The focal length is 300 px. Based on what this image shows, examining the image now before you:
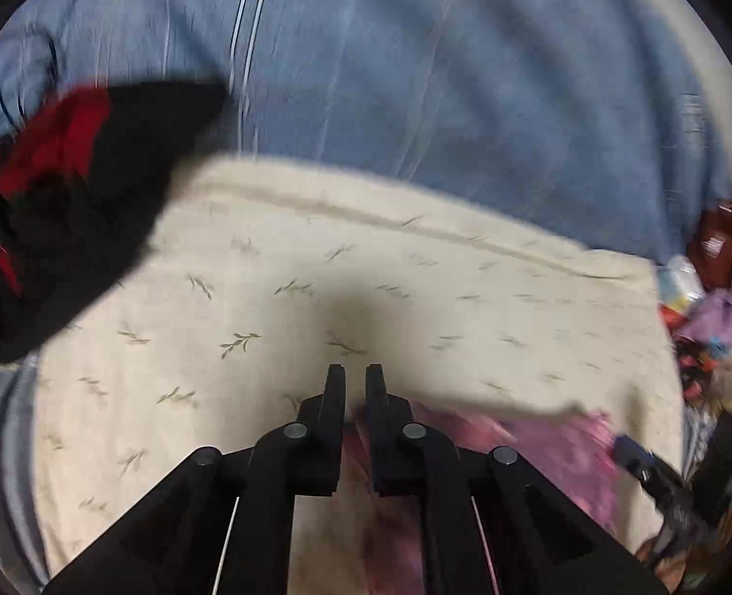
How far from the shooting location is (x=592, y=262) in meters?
0.309

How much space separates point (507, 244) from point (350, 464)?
0.246 m

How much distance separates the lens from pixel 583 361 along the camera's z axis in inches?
9.08

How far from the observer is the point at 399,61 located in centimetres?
16.9

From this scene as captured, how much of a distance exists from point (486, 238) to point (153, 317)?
0.926 feet

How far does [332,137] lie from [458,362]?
19.5cm

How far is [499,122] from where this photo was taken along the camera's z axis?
208 mm

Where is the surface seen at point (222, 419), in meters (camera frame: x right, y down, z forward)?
(-0.079, 0.067, 0.138)

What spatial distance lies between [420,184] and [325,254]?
113 mm

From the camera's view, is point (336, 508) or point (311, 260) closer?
point (336, 508)

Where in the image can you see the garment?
(539,444)

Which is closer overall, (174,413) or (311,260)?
(174,413)

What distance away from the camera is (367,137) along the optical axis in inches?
8.34

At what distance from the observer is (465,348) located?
0.669 ft

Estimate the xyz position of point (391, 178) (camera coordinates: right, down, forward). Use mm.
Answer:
(23, -104, 244)

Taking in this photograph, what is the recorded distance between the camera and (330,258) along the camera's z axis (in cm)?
21.3

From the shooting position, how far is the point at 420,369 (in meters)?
0.186

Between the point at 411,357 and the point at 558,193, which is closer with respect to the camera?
the point at 411,357
